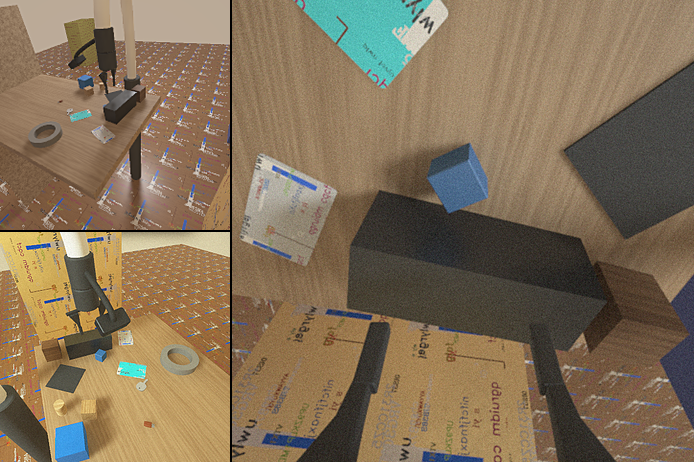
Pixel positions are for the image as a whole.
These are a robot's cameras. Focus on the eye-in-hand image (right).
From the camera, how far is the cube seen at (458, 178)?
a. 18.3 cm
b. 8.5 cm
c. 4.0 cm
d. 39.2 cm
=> a
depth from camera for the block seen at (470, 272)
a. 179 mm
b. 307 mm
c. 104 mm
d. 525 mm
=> a
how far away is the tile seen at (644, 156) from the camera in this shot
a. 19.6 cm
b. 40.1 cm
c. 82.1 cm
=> a
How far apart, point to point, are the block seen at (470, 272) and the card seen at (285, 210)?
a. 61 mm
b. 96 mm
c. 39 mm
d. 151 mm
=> d
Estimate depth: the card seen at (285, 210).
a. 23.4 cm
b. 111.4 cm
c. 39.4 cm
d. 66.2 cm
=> a
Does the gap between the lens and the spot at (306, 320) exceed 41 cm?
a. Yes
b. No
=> a
